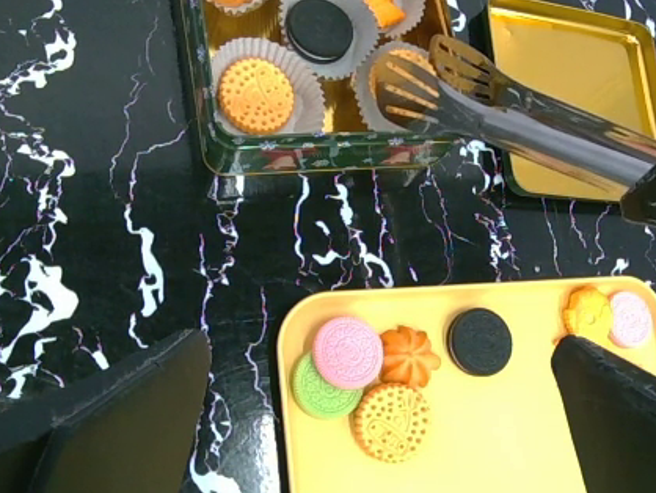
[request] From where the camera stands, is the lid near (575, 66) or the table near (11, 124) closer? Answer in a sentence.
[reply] Of the lid near (575, 66) and the table near (11, 124), nearest the camera position is the table.
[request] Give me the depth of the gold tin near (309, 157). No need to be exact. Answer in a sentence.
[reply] The distance between the lens and the gold tin near (309, 157) is 389 millimeters.
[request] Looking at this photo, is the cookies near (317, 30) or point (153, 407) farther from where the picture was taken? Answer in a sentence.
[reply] Between the cookies near (317, 30) and point (153, 407), the one lying at greater depth is the cookies near (317, 30).
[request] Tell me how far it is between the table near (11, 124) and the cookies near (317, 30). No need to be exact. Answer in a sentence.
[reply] The straight-line distance between the table near (11, 124) and the cookies near (317, 30) is 197 millimeters.
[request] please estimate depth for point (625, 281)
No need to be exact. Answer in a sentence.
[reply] The range from the camera to point (625, 281) is 451 millimeters.
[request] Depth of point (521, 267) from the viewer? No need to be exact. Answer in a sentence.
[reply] Relative to the camera, point (521, 267) sits at a depth of 443 millimeters.
